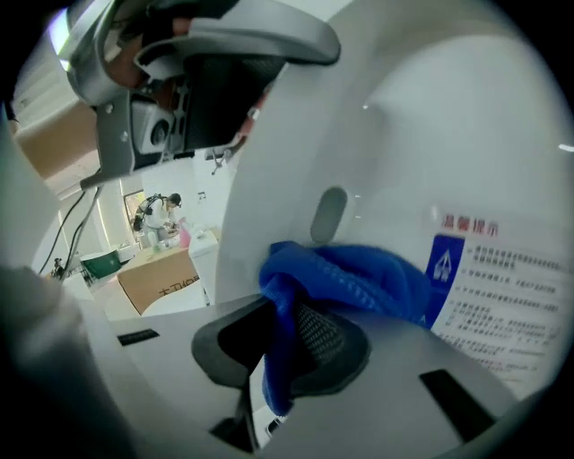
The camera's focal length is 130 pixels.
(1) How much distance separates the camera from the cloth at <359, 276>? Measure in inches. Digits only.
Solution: 3.3
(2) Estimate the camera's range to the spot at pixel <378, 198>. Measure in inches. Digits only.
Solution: 2.7
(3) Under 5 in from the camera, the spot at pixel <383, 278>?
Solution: yep
